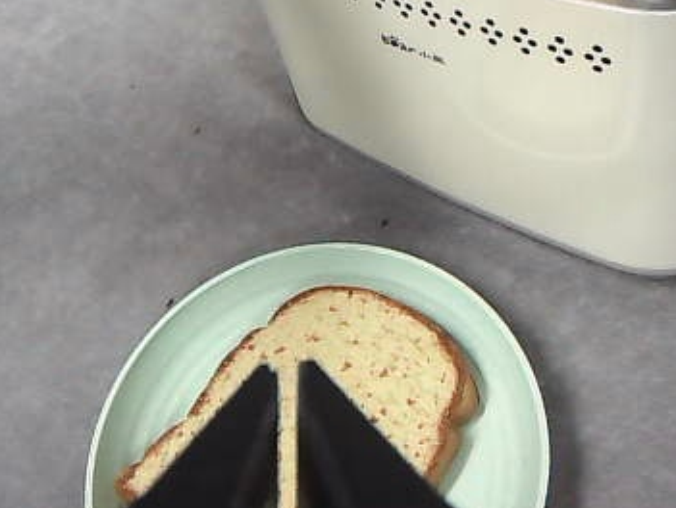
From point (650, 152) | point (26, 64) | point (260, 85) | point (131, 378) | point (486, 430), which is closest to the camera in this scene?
point (650, 152)

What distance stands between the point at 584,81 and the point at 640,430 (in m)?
0.151

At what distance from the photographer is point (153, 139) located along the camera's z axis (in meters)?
0.537

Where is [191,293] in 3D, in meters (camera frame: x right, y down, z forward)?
(-0.074, 0.020, 0.436)

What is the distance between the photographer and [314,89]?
45.0cm

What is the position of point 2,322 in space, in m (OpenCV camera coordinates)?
(-0.187, 0.038, 0.481)

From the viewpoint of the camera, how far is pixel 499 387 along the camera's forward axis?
1.262ft

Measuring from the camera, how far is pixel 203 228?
0.489 metres

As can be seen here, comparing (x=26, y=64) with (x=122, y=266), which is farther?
(x=26, y=64)

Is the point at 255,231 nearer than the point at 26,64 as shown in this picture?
Yes

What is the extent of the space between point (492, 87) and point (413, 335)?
119 mm

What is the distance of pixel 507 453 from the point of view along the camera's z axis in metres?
0.376

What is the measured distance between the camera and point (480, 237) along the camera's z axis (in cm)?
44.6

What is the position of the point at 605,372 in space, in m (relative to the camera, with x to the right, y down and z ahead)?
(0.115, 0.051, 0.391)

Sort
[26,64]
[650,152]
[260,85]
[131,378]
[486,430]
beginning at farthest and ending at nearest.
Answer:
[26,64] → [260,85] → [131,378] → [486,430] → [650,152]

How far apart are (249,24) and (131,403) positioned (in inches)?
11.04

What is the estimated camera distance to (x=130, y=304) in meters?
0.470

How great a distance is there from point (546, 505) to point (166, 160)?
291 mm

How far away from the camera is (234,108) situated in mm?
536

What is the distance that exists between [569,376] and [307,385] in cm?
30.1

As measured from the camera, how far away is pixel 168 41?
58.9 centimetres

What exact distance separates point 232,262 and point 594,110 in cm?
22.1

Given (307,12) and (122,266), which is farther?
(122,266)
